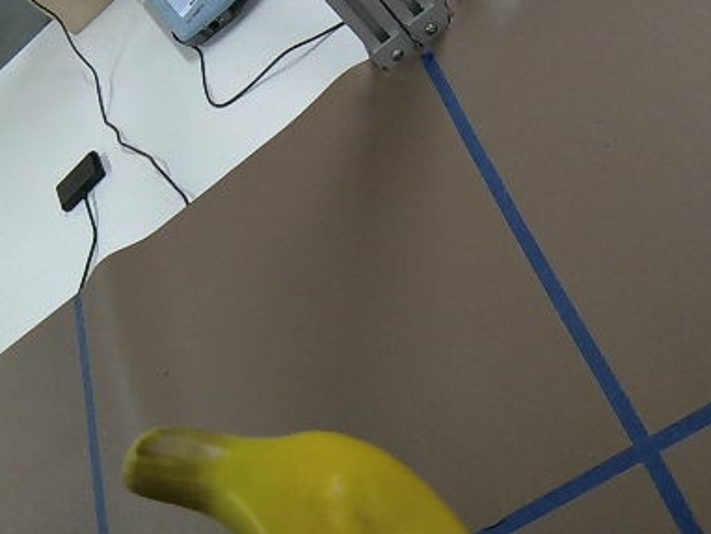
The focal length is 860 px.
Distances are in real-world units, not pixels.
Question: What's the as-the-crow-flies distance from point (244, 138) to point (278, 194)?
Answer: Somewhere around 26.7 centimeters.

Question: How far does the camera sit from point (278, 194)?
Answer: I'd say 70.9 centimeters.

Question: Could you estimate how far point (399, 473) is from the camera?
Answer: Depth: 17.6 centimeters.

Question: Let me know the depth of point (343, 360).
Answer: Around 59.8 centimeters.

Question: Is point (179, 272) more distant from the camera than 47 centimeters? (Y/N)
Answer: Y

Question: From the camera, how far is point (244, 138)?
Answer: Somewhere near 95.7 centimeters.

Question: Camera distance of point (231, 339)?
Answer: About 67.1 centimeters from the camera.

Question: What is the depth value of point (425, 397)?
Answer: Roughly 54.5 centimeters from the viewpoint.

